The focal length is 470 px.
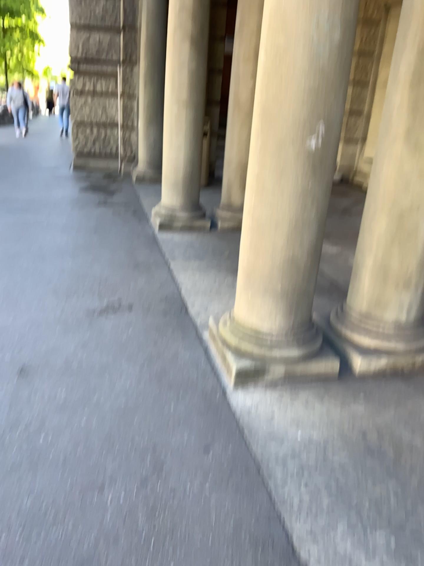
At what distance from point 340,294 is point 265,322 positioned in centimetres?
140

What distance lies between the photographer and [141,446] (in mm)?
1954

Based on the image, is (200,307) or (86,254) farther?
(86,254)

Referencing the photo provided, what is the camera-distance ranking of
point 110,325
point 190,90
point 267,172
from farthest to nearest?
point 190,90, point 110,325, point 267,172

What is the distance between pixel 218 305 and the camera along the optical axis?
3.33 metres

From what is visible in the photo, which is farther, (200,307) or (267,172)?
(200,307)

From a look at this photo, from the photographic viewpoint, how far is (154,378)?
8.02ft

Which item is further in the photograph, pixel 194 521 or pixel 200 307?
pixel 200 307

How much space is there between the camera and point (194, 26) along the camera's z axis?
4.59 meters

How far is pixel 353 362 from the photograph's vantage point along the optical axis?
2.55 metres

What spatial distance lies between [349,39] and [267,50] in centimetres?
34

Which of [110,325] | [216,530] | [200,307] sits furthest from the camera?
[200,307]

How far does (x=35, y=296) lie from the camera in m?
3.35

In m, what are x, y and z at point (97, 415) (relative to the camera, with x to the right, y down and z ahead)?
(-0.52, 0.61, 2.14)

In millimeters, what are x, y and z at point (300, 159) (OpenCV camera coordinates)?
(388, -542, 2098)

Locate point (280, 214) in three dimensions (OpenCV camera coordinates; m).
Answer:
(0.31, -0.31, 2.19)

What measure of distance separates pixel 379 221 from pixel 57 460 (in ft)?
6.14

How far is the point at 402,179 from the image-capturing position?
2.31 meters

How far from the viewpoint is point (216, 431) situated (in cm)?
206

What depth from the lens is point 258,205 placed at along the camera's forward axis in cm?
223

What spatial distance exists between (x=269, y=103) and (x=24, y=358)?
6.02 feet

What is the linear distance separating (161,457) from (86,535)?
0.43 metres

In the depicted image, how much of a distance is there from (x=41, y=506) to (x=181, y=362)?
1.08m
